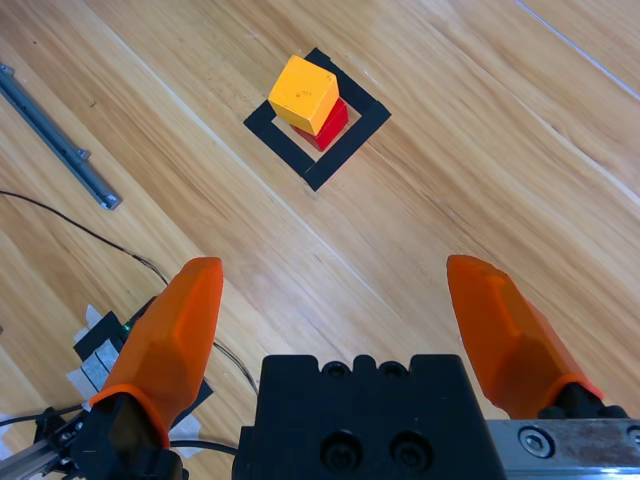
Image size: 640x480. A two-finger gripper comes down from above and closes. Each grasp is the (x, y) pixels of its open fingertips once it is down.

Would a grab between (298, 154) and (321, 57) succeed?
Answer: Yes

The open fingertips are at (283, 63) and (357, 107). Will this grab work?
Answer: Yes

